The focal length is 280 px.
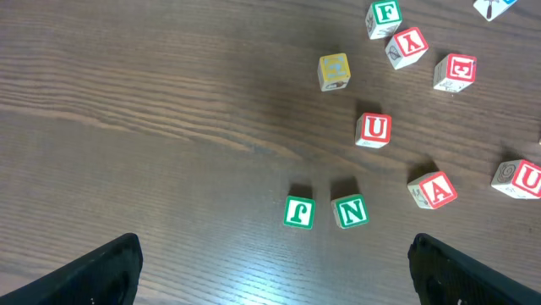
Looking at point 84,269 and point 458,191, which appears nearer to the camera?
point 84,269

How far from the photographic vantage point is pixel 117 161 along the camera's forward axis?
339 millimetres

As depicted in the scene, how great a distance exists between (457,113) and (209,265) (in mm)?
338

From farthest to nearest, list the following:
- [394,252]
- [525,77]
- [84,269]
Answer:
1. [525,77]
2. [394,252]
3. [84,269]

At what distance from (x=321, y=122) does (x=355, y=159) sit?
5.9 cm

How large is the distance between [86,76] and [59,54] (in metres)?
0.055

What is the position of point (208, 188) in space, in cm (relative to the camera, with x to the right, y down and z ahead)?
(-7.6, 4.2, 32.6)

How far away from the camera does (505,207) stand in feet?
0.984

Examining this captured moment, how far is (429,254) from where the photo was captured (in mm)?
81

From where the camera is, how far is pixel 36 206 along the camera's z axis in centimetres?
33.7

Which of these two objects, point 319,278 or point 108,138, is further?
point 108,138

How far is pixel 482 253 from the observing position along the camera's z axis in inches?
11.58

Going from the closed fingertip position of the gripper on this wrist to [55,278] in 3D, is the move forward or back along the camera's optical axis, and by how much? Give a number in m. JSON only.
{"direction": "back", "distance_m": 0.031}

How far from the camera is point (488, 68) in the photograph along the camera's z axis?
32.6cm

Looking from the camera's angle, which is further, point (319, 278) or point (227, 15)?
point (227, 15)

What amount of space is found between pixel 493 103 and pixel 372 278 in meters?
0.246

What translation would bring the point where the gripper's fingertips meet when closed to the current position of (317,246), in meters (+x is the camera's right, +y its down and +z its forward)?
(0.051, 0.071, 0.212)

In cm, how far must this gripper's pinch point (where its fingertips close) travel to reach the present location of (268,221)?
22.4

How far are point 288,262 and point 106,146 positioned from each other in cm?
26.5

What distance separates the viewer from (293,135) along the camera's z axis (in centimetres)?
32.9

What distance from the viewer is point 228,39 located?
1.169 feet

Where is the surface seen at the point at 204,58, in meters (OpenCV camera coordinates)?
(-0.087, -0.122, 0.354)

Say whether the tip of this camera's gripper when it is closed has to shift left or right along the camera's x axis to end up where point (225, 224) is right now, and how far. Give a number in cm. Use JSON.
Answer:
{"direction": "left", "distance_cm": 5.3}

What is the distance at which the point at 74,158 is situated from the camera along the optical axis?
0.344m

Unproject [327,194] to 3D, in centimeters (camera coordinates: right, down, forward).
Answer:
(6.3, 4.7, 31.5)

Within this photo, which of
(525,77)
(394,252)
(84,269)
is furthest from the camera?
(525,77)

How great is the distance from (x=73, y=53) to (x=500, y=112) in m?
0.544
